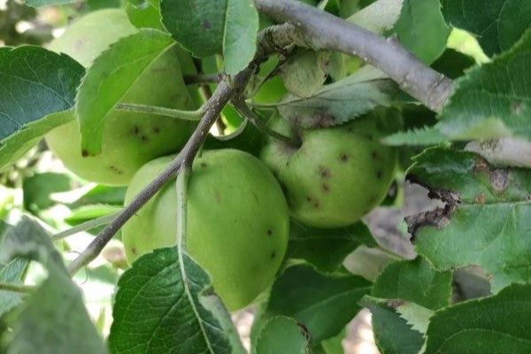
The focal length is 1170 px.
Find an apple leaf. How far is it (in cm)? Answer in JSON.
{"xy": [114, 81], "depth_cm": 44.3}
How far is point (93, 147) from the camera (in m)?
0.46
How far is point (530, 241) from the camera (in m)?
0.41
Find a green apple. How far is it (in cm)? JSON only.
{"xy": [122, 126], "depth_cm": 49.5}
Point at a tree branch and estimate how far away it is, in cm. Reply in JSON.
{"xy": [188, 149], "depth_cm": 46.4}
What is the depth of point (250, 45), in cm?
42.3
